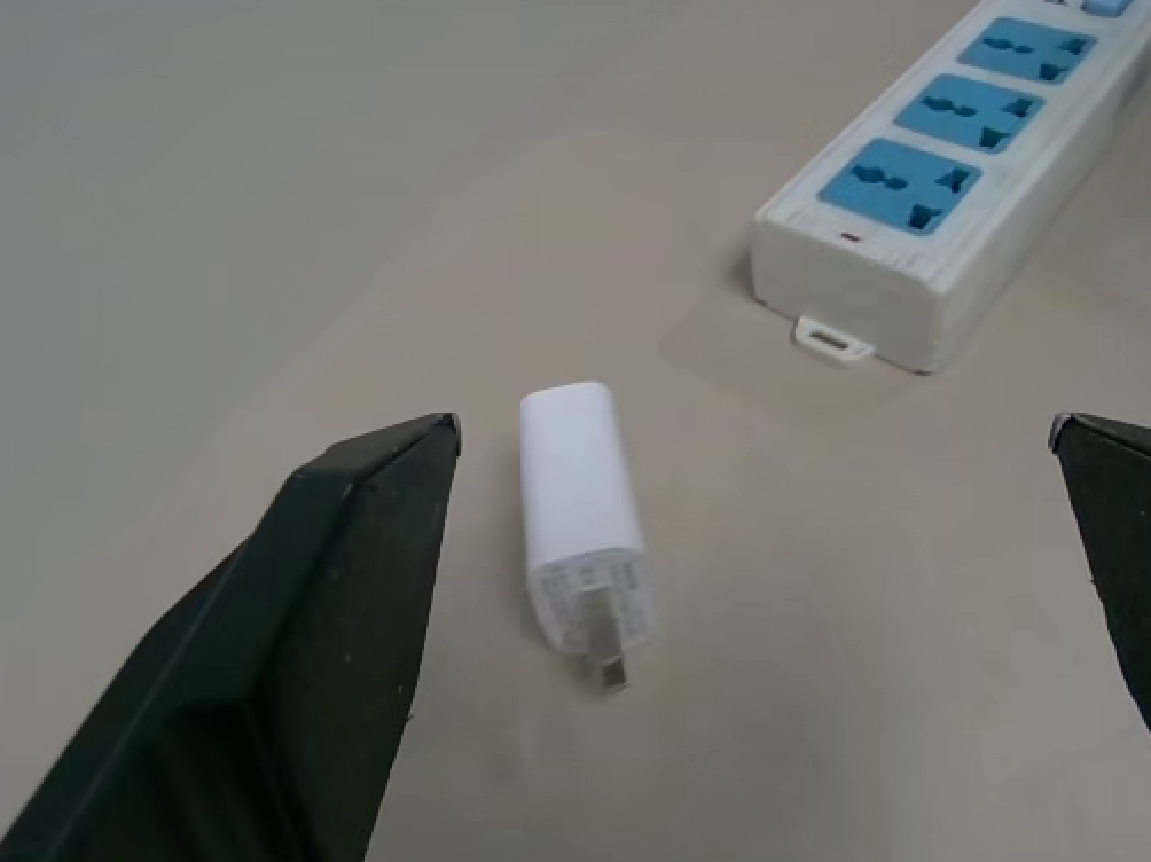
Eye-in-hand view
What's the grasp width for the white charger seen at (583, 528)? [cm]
2 cm
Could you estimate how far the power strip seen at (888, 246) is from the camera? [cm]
The depth is 24 cm.
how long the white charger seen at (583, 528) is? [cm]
7 cm.
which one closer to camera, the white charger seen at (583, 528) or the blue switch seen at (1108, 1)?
The nearer one is the white charger.
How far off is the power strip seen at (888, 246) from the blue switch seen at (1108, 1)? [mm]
Estimated: 144 mm.
